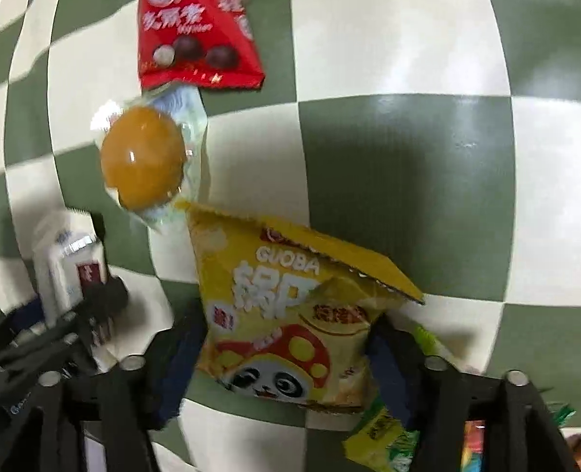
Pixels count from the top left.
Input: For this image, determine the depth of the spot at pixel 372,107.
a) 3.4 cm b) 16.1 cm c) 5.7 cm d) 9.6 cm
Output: d
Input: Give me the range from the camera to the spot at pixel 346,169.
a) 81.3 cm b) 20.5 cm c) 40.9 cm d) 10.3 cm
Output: d
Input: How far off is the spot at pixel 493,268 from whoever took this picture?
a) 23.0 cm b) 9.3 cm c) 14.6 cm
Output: b
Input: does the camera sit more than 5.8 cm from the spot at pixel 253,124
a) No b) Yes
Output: b
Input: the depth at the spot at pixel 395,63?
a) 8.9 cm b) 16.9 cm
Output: a
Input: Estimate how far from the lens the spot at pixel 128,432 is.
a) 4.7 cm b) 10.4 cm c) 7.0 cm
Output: a
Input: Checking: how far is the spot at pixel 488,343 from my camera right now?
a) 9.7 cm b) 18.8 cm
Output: a
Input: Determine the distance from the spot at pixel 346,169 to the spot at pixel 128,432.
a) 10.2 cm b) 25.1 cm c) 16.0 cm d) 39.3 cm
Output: a
